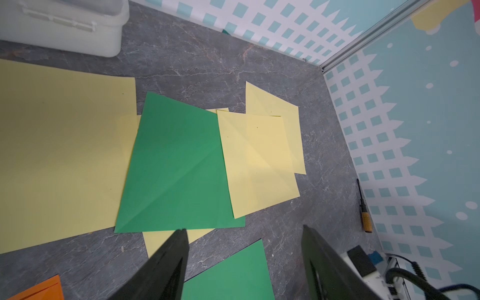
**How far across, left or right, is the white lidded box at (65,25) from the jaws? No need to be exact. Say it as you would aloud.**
one hundred eighty-eight millimetres left

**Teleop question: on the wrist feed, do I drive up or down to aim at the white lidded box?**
up

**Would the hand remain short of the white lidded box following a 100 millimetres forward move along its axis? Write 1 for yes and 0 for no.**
1

